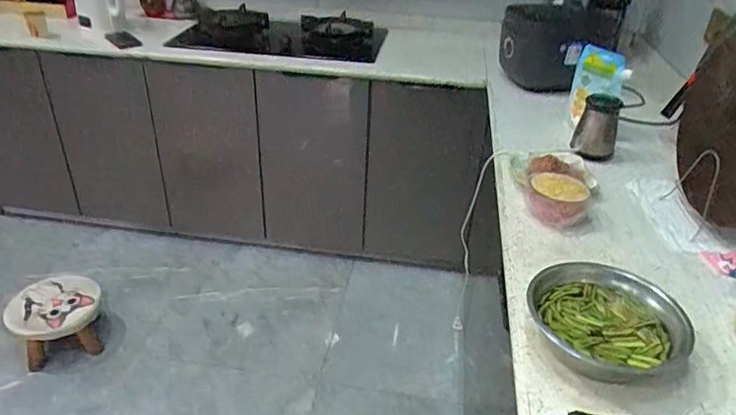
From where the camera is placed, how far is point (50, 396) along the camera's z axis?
1.530m

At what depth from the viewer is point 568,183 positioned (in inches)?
43.70

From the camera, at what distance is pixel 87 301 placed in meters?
1.619

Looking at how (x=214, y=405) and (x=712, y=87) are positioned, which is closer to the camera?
(x=712, y=87)

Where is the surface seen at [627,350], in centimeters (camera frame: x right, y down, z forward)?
(35.4, 19.6, 75.7)

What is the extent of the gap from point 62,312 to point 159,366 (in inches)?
12.44

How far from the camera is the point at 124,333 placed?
69.93 inches

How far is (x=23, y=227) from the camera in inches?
79.71

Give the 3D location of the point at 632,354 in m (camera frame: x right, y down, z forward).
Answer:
(0.358, 0.199, 0.749)

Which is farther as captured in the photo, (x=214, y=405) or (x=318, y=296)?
(x=318, y=296)

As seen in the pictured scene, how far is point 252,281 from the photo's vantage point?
2.012m

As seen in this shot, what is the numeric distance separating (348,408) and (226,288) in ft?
2.086

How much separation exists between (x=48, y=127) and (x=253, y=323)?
3.281 ft

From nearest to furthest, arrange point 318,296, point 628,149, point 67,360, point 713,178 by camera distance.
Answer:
1. point 713,178
2. point 628,149
3. point 67,360
4. point 318,296

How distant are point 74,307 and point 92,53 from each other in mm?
727

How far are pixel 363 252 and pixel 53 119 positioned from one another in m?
1.250

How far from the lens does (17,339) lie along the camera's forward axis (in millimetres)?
1667

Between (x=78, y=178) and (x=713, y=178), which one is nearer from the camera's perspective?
(x=713, y=178)

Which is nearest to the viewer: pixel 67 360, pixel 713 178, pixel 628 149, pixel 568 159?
pixel 713 178

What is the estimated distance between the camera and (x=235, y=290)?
6.505 feet

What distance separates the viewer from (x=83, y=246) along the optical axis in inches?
78.81

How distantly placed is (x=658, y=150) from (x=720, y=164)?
360mm

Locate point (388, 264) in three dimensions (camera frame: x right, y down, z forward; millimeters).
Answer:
(83, 234, 2294)
